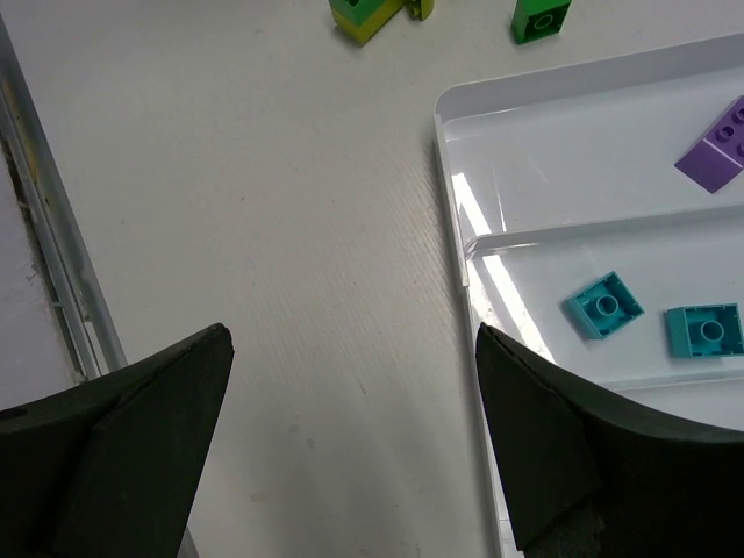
Once the photo is flipped left to right, which side of the frame holds the green lego at pixel (538,18), right or left? left
Would the tray at pixel (566,192) mostly fit inside a crop of the image's left half? no
Which side of the photo is the green lego at pixel (538,18) not on, left or right? left
Scanning the image from right to left, would you reach the purple lego at pixel (714,162) before or after the gripper? before
For the purple lego at pixel (714,162) to switch to the other side of the gripper, must it move right or left in the camera's view? left
